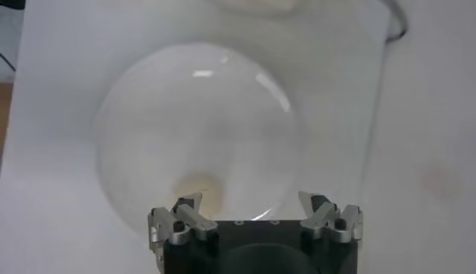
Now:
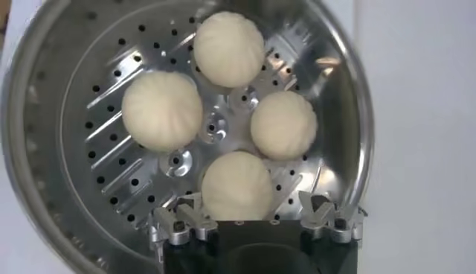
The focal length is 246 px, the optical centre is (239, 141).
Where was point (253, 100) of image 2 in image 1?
out of view
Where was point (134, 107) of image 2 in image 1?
out of view
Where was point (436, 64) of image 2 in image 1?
out of view
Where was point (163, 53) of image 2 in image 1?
out of view
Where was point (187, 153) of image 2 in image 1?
out of view
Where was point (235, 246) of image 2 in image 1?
on the gripper
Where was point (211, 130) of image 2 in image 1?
out of view
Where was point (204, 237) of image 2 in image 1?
moved
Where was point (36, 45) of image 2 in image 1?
out of view
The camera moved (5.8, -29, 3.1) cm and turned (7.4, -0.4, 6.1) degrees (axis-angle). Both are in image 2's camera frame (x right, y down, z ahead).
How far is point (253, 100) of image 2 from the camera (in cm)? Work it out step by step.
Match in image 1: out of view, so can't triangulate
Depth by eye: about 28.1 cm
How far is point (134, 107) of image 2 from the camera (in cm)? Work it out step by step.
Match in image 1: out of view, so can't triangulate
Depth by eye: about 21.0 cm
